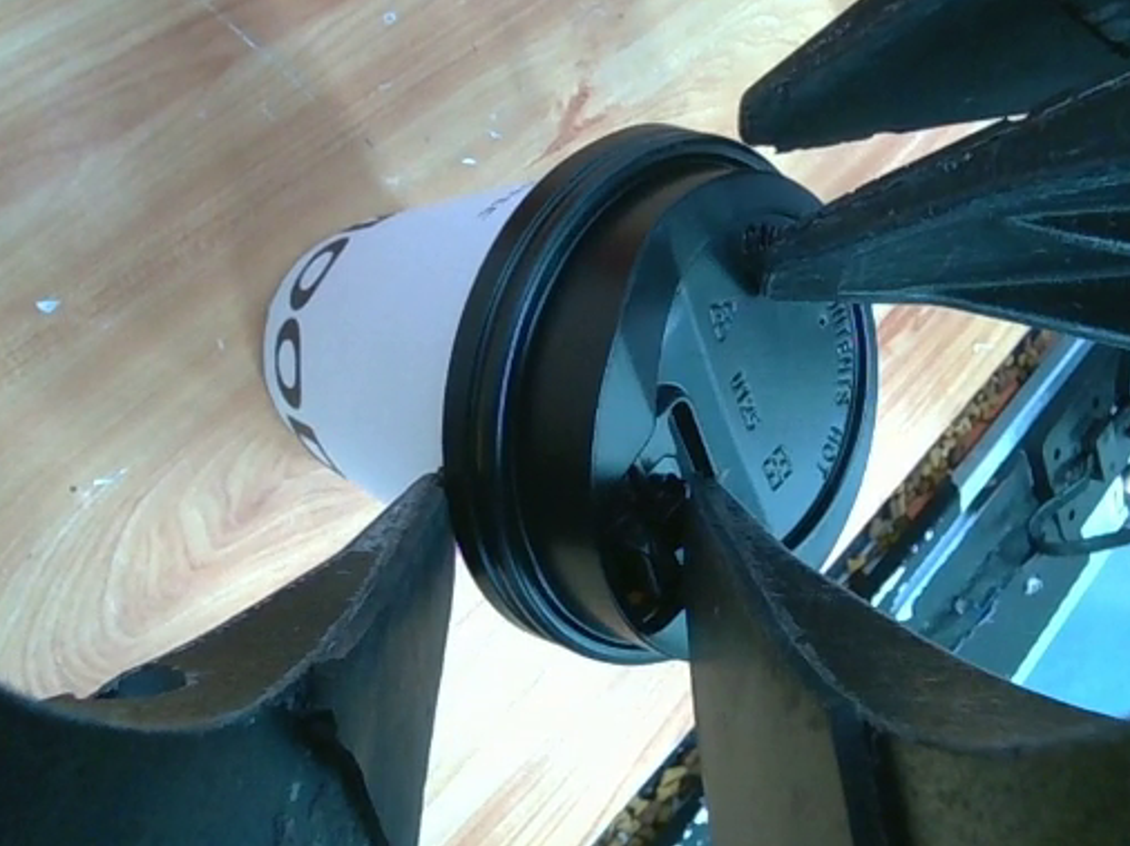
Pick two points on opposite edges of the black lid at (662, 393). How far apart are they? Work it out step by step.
Actual span ≈ 8.5 cm
Edge pixels: (609, 660), (713, 137)
Apparent span = √((713 − 609)² + (660 − 137)²) = 533 px
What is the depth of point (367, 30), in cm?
23.3
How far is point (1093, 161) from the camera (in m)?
0.116
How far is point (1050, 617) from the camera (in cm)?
48.4
